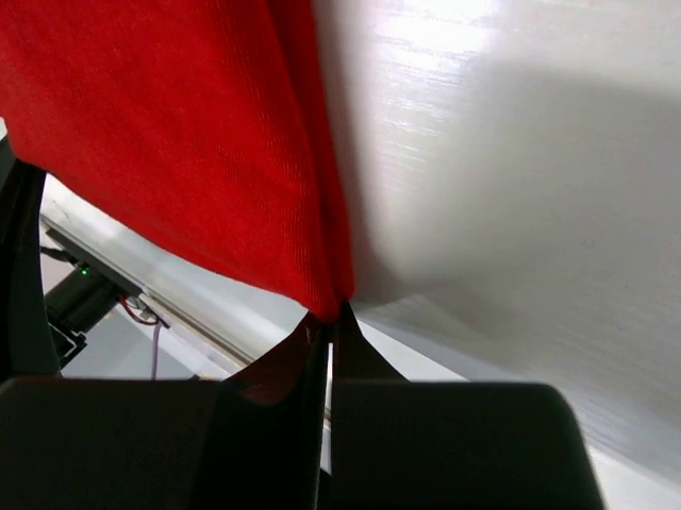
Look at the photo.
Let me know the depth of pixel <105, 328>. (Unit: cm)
110.9 cm
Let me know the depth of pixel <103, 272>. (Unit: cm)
46.6 cm
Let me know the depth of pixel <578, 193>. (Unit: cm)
6.3 cm
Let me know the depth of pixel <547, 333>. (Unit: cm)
9.2 cm
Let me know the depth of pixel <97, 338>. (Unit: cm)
109.9 cm
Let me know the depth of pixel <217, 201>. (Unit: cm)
13.1 cm
